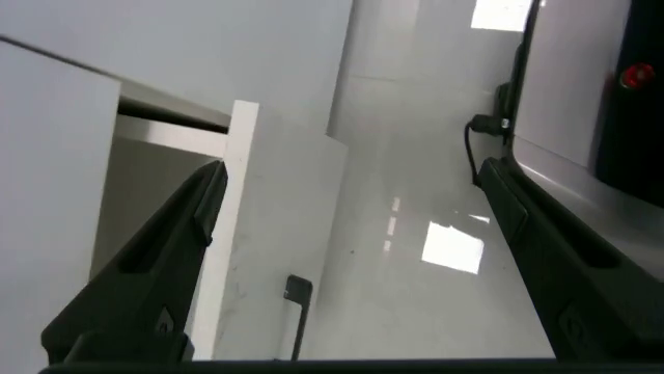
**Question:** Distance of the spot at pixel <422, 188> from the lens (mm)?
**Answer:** around 689mm

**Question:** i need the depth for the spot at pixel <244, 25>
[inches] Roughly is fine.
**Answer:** around 13in

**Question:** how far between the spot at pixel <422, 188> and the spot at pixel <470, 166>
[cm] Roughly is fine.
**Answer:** around 10cm

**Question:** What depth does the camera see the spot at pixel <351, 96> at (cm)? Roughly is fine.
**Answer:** around 73cm

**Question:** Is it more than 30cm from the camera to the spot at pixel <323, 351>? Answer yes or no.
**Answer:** yes

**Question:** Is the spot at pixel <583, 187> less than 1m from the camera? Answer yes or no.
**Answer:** yes

